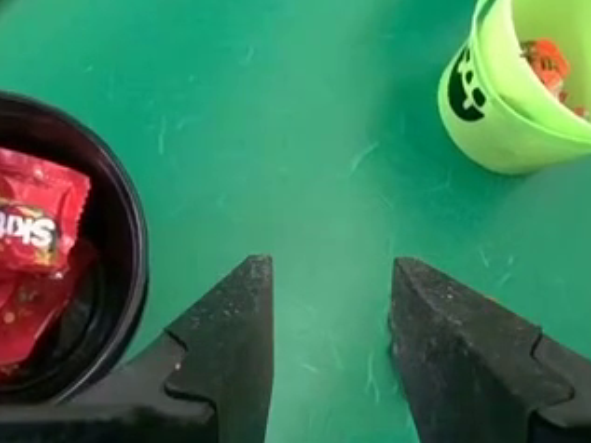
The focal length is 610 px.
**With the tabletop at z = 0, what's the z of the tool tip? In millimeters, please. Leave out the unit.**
278

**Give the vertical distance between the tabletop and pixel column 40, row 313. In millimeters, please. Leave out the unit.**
38

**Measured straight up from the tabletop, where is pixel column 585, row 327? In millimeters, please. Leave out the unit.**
0

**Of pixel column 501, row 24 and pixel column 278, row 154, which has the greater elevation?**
pixel column 501, row 24

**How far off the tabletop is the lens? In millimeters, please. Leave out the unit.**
381

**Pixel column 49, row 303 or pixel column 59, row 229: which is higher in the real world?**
pixel column 59, row 229

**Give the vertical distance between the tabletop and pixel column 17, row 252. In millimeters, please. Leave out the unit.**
62

